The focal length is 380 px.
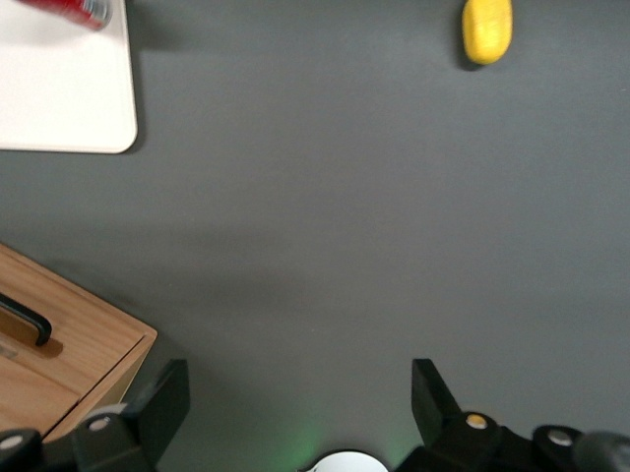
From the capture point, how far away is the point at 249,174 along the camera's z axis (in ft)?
1.703

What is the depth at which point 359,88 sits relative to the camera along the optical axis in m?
0.485

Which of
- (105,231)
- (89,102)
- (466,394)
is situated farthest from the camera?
(466,394)

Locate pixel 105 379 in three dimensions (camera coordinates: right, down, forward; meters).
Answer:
(-0.265, 0.177, 0.466)

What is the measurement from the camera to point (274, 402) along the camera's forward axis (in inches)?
24.47

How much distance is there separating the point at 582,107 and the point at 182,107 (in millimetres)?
519

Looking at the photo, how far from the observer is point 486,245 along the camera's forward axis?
538 mm

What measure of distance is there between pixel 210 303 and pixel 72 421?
8.74 inches

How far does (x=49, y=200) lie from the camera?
537 millimetres

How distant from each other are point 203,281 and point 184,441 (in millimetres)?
303

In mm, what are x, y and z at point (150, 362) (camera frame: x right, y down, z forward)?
(-273, 203, 607)

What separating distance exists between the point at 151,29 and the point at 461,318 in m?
0.581

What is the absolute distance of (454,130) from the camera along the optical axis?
0.496 meters

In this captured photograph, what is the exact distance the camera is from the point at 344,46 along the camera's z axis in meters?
0.471

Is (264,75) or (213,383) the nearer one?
(264,75)

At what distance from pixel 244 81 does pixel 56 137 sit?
27.0 centimetres

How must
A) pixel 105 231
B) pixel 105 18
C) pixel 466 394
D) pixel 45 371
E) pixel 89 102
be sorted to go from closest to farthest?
pixel 45 371 < pixel 105 18 < pixel 89 102 < pixel 105 231 < pixel 466 394

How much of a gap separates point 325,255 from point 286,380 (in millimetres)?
222

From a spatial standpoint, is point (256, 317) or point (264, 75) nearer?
point (264, 75)

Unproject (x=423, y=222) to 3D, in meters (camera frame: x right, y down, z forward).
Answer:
(0.146, -0.019, 0.531)

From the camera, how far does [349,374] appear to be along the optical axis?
0.603m

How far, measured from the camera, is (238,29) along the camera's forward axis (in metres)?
0.468
